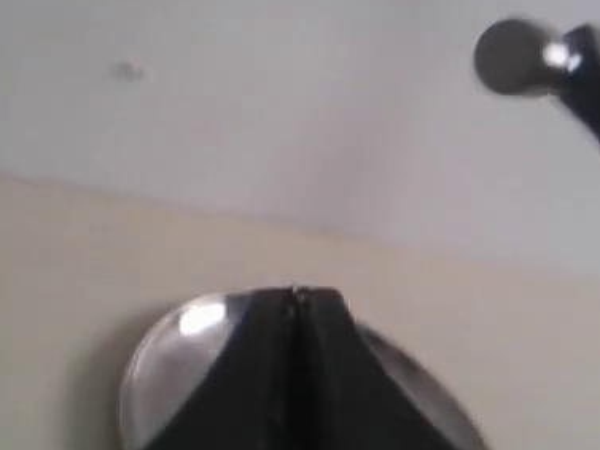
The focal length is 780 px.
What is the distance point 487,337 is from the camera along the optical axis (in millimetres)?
704

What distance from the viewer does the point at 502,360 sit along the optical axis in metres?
0.684

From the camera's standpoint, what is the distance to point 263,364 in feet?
0.306

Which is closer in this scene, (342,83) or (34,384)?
(34,384)

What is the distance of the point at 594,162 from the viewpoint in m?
0.770

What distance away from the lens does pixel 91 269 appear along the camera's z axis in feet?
1.906

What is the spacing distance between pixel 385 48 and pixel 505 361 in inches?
11.13

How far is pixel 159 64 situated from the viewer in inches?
23.52

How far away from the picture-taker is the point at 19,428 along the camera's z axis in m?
0.450

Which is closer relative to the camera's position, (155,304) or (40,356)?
(40,356)

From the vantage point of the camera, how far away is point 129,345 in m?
0.533

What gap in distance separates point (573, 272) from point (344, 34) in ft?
1.370

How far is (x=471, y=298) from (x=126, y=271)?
33.3 cm

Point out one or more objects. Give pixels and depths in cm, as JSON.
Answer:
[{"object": "plate", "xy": [174, 337], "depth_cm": 53.8}]

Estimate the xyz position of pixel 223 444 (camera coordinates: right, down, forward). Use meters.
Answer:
(-0.007, 0.021, 0.078)

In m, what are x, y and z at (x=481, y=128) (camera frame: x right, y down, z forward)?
(0.165, -0.088, 0.711)

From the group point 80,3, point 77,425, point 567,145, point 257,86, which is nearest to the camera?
point 77,425

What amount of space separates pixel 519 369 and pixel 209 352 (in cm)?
28.2
